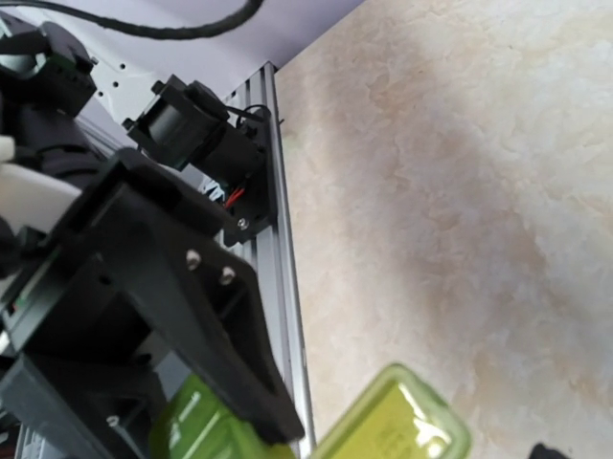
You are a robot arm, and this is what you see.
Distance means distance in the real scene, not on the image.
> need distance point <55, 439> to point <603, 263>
0.279 m or so.
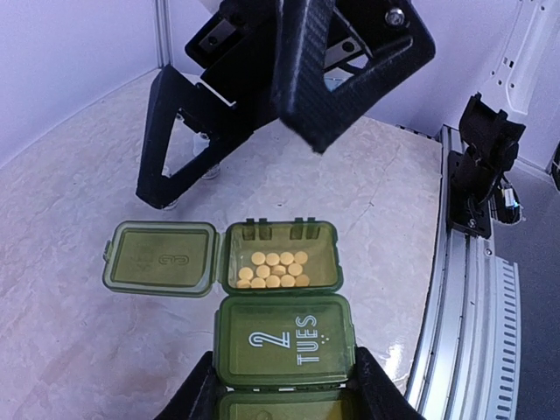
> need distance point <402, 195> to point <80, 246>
0.429 m or so.
